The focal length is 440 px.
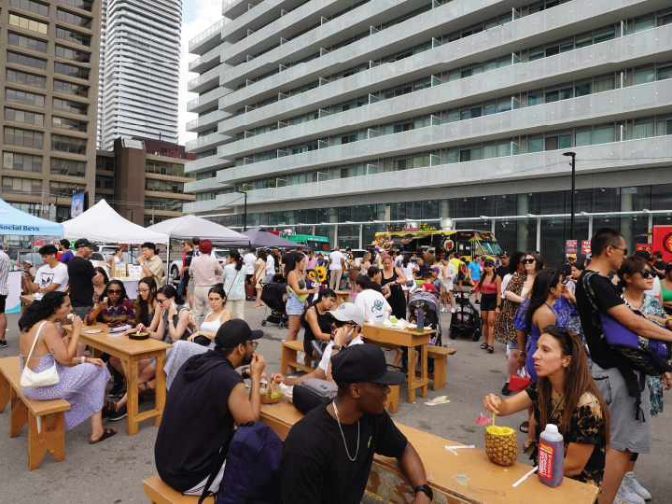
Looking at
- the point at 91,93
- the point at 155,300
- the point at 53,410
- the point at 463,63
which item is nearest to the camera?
the point at 53,410

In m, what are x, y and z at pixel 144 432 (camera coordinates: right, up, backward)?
(-2.19, -2.06, -5.07)

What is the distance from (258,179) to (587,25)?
105 ft

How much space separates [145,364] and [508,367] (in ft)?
16.4

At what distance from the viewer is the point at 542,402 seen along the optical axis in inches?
113

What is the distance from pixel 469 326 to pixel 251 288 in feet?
26.1

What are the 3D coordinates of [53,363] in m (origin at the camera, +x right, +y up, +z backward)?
(-2.80, -1.10, -4.41)

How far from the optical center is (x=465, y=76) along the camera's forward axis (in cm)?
3126

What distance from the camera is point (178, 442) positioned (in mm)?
2778

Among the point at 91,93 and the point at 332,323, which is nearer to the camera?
the point at 332,323

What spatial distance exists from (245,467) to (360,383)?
2.65 ft

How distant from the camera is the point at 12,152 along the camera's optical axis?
177 ft

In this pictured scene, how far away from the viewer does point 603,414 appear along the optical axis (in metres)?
2.67

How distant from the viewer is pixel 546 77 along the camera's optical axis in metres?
26.6

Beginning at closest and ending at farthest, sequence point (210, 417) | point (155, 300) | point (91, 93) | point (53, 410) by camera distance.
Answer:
1. point (210, 417)
2. point (53, 410)
3. point (155, 300)
4. point (91, 93)

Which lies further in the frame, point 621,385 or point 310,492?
point 621,385

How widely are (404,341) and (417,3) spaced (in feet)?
112

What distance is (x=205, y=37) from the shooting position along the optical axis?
54.9 meters

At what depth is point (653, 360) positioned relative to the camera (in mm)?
3098

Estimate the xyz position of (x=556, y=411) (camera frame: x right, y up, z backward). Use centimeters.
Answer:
(137, -99, -275)

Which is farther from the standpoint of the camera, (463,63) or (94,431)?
(463,63)

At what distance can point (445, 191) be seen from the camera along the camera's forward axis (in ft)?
107

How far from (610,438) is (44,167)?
218 feet
